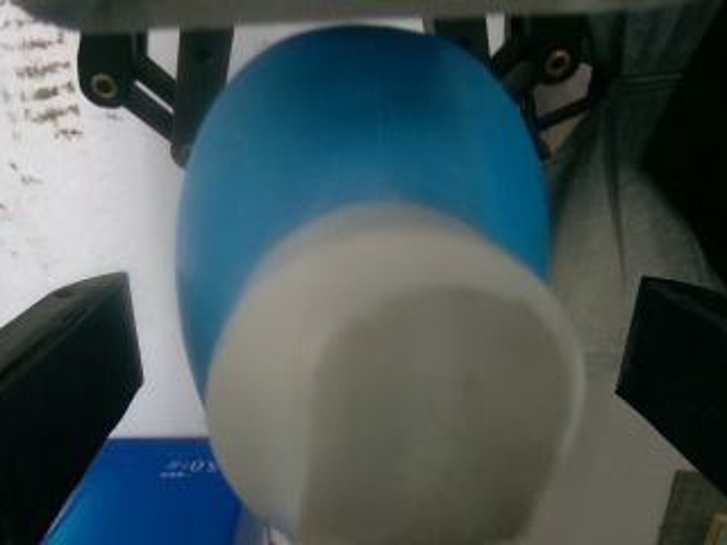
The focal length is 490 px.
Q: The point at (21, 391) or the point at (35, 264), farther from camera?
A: point at (35, 264)
